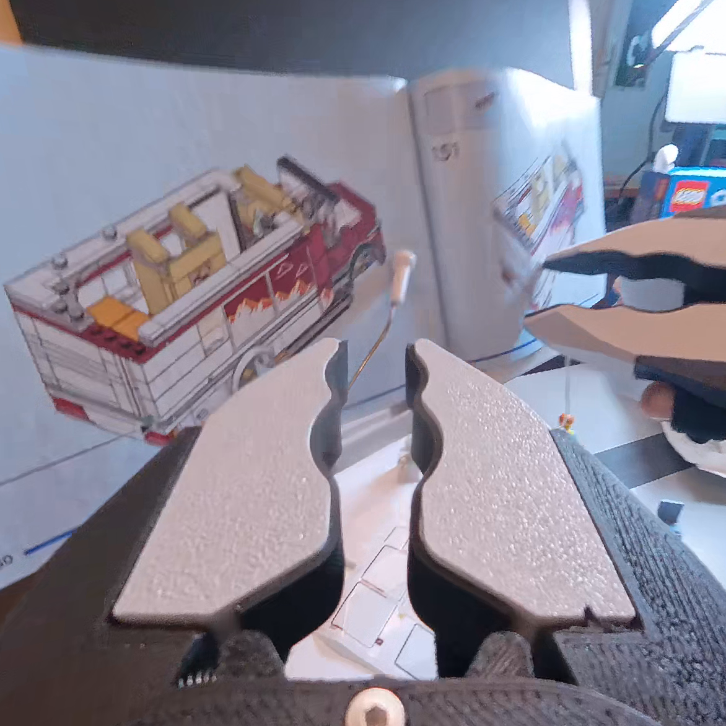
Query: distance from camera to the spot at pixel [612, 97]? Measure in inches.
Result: 164.1
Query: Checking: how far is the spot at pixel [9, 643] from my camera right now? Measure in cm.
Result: 6.0
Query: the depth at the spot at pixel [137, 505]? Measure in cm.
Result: 7.9
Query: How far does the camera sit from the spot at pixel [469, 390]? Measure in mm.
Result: 105
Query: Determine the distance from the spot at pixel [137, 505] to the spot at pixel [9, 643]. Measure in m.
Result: 0.023
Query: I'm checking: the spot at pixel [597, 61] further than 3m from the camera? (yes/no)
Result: Yes
